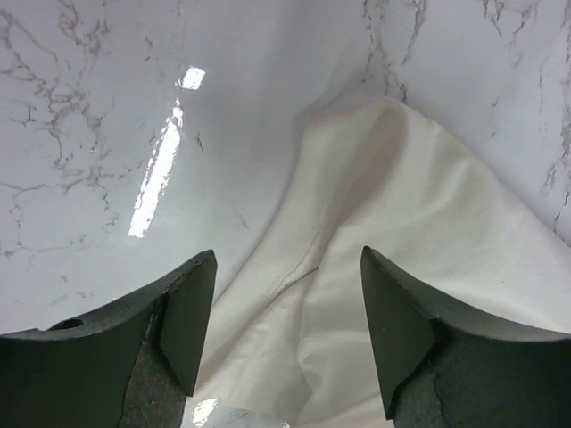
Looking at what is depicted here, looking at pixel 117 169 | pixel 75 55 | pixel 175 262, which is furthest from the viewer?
pixel 175 262

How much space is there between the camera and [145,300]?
3.56 inches

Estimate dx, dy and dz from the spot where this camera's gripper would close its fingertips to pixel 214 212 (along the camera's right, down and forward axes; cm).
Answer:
(-3.7, -2.0, 2.9)

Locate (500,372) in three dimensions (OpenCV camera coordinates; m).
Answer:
(0.031, 0.023, 0.051)

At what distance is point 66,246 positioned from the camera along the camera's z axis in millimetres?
177

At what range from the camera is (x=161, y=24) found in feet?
0.464

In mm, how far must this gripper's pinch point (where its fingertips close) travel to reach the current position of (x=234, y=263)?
53

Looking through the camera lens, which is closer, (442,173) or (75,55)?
(75,55)

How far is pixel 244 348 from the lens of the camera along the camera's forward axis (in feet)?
0.680

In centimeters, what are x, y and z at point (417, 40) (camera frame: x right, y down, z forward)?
(5.7, -7.8, 15.5)

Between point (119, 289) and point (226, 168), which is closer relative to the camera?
point (226, 168)

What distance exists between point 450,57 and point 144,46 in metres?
0.135

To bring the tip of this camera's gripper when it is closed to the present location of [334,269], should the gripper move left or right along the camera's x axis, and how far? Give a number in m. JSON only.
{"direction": "right", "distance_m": 0.025}

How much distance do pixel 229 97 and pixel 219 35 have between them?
0.025m

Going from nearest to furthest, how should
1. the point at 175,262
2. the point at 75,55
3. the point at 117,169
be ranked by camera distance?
1. the point at 75,55
2. the point at 117,169
3. the point at 175,262

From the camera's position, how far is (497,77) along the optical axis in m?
0.166

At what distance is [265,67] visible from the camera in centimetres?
15.3

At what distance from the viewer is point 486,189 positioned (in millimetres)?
166

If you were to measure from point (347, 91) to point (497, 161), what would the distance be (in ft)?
0.302

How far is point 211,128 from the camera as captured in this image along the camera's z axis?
0.529ft

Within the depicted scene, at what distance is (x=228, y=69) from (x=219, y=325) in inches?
5.59

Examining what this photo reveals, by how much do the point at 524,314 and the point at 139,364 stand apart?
0.682ft

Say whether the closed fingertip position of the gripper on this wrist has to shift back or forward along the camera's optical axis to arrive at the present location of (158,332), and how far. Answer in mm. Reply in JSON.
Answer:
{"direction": "back", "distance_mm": 63}

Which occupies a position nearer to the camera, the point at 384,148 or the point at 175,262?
the point at 384,148

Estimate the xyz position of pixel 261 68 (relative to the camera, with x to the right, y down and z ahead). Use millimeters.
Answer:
(-13, -65, 153)

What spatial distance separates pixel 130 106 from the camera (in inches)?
6.03

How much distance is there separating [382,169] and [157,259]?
125mm
